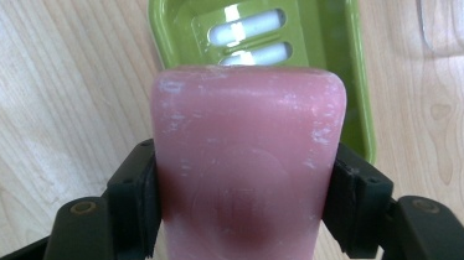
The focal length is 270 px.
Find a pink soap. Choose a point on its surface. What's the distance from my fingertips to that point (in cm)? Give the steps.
Where the fingertips would meet: at (244, 164), depth ≈ 11.2 cm
Pink soap: at (247, 119), depth ≈ 6.6 cm
Ahead = object depth - fingertip depth = 6.6 - 11.2 = -4.6 cm
Right of the fingertips ≈ -0.3 cm
Down from the fingertips ≈ -1.4 cm
Total distance = sqrt(ahead^2 + right^2 + down^2) = sqrt((-4.6)^2 + (-0.3)^2 + (-1.4)^2) = 4.8 cm
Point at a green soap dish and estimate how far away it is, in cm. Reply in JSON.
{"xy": [227, 32], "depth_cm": 14.0}
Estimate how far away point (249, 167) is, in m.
0.07
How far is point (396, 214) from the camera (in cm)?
6.6
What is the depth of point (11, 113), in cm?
15.0
